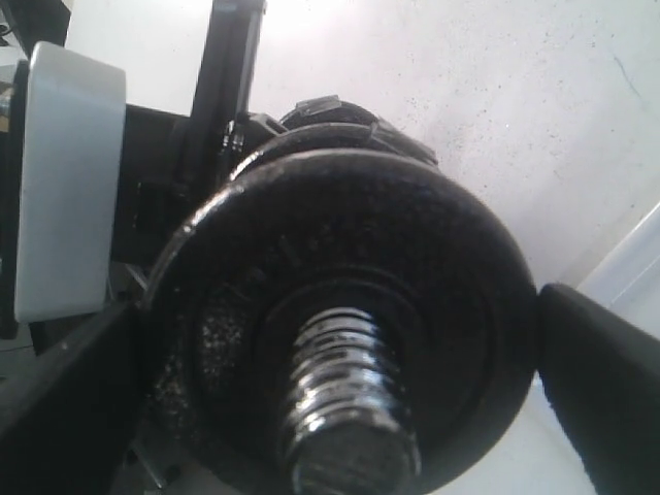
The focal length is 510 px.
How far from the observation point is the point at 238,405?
104 millimetres

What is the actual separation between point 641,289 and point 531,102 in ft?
0.418

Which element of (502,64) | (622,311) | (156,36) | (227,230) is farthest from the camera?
(156,36)

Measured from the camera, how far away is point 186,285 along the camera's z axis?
0.319 feet

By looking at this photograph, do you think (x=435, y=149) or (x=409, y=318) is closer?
(x=409, y=318)

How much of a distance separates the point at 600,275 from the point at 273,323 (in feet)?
0.809

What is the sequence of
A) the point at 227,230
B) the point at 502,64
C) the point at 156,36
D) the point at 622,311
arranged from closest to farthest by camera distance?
the point at 227,230 → the point at 622,311 → the point at 502,64 → the point at 156,36

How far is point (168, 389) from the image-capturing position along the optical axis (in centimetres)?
10.2

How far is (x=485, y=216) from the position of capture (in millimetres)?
98

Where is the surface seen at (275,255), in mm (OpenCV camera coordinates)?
(-10, 6, 97)

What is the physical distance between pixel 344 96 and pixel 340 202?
35.9cm

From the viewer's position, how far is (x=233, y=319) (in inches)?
3.91

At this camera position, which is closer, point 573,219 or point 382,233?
point 382,233

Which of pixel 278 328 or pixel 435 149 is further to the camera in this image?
pixel 435 149

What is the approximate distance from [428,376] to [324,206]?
0.137 feet

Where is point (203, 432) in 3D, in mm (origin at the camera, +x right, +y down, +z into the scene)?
(-26, 43, 104)

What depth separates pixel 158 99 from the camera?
69.0 centimetres

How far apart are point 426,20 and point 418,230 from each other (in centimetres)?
33.1

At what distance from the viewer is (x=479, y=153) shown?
13.55 inches

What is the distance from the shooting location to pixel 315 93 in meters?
0.466

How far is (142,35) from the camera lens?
2.417ft

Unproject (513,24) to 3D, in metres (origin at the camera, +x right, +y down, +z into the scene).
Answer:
(0.120, -0.130, 0.335)

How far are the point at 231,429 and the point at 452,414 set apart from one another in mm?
46
